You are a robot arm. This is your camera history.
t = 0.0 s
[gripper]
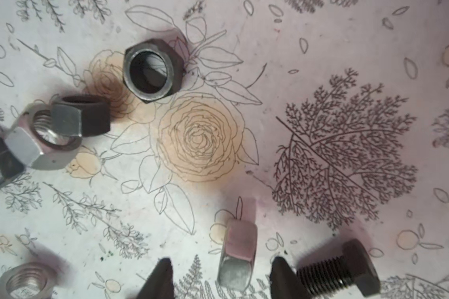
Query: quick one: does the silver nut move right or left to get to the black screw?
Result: right
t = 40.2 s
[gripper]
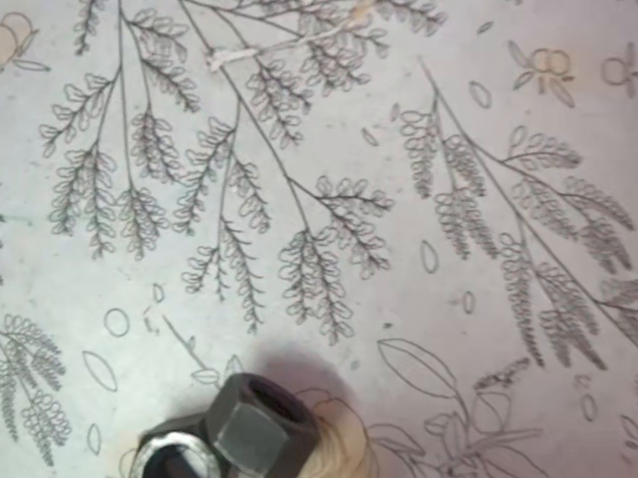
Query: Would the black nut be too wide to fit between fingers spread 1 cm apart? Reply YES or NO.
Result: YES
